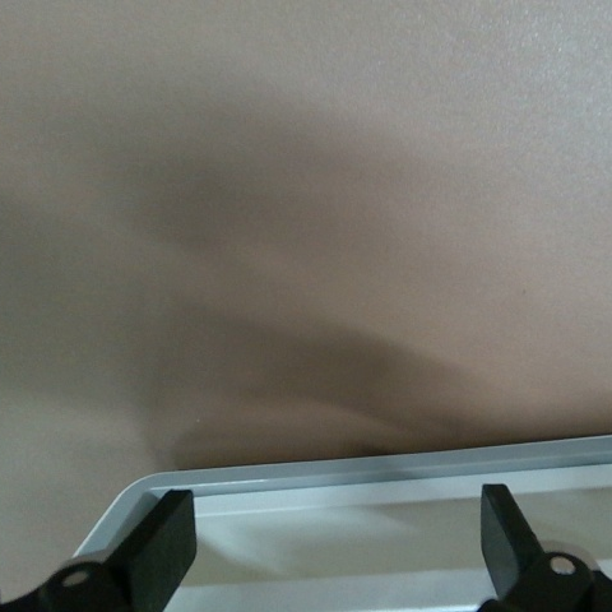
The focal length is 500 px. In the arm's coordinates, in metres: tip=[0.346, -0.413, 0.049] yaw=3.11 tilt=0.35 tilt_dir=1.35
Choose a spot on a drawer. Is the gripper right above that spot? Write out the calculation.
Drawer: at (445, 466)
Spot straight below the gripper: (356, 401)
Error right in the picture ≈ 0.038 m
Error up in the picture ≈ -0.021 m
Picture right, in the arm's axes = (cos(yaw), sin(yaw)) = (cos(3.11), sin(3.11)) = (-1.000, 0.032)
Picture up, in the arm's axes = (-sin(yaw), cos(yaw)) = (-0.032, -1.000)
Move = error right × picture right + error up × picture up = 0.038 × (-1.000, 0.032) + (-0.021) × (-0.032, -1.000) = (-0.037, 0.022) m
Goal = tip + move = (0.346, -0.413) + (-0.037, 0.022) = (0.309, -0.391) m
Distance to move = √((-0.037)² + 0.022²) = 0.043 m
Lined up (within 0.02 m)? 0.043 ≥ 0.02, so no
